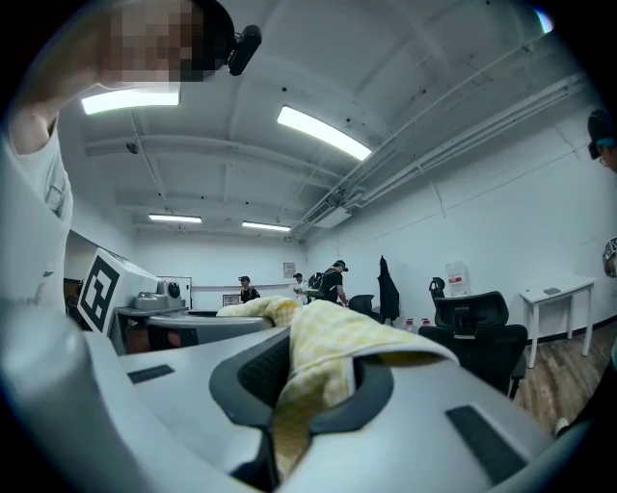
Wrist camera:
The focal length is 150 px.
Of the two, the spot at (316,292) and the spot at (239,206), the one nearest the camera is the spot at (316,292).
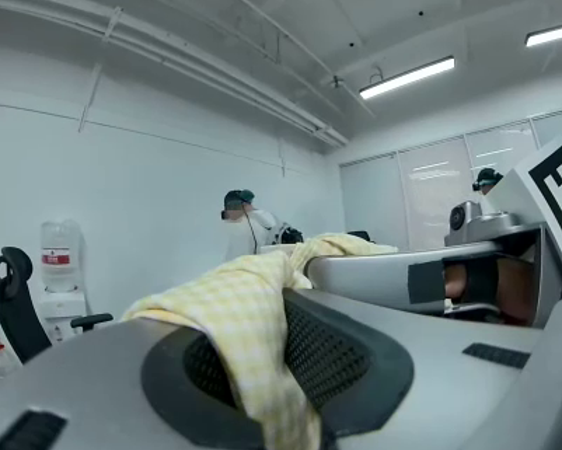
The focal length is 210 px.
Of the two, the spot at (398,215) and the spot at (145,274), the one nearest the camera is the spot at (145,274).
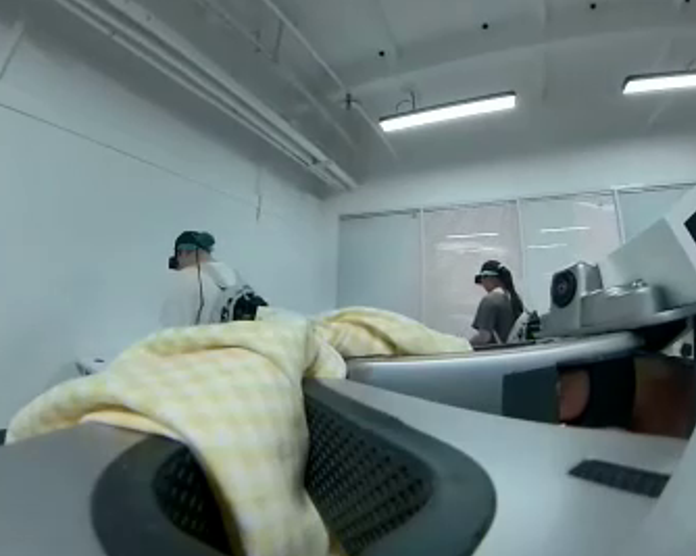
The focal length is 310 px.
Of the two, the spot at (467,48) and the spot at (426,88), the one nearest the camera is the spot at (467,48).
